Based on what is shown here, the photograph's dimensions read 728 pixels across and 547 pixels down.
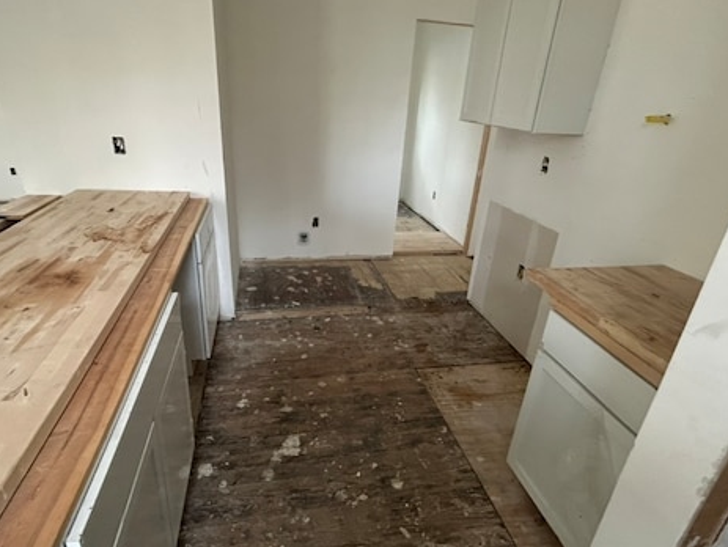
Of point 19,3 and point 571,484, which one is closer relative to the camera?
point 571,484

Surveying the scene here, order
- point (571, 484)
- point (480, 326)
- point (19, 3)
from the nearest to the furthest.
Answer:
point (571, 484) → point (19, 3) → point (480, 326)

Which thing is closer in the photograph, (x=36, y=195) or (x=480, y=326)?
(x=36, y=195)

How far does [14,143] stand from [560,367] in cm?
294

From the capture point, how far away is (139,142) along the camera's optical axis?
2280 mm

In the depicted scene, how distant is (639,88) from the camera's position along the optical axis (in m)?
1.85

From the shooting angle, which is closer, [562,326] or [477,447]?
[562,326]

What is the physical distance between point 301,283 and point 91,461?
2783mm

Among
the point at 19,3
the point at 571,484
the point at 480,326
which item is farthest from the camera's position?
the point at 480,326

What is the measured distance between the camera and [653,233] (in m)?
1.80

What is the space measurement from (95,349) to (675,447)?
4.03ft

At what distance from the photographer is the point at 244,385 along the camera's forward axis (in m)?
2.24

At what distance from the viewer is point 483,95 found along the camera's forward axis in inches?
98.3

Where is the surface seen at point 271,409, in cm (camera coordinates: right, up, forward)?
(-49, -70, 210)

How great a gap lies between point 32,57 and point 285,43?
1836 mm

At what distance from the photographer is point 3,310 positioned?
103 cm

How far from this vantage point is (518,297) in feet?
9.00

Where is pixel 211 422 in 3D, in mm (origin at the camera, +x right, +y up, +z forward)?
(-760, -735, 1987)

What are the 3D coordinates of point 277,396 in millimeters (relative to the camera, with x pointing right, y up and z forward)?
(-473, -666, 2186)

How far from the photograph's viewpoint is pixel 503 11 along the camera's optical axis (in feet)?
7.42

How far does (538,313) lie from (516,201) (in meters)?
0.73

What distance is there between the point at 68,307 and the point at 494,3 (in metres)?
2.57

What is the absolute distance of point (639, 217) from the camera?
1.87 metres
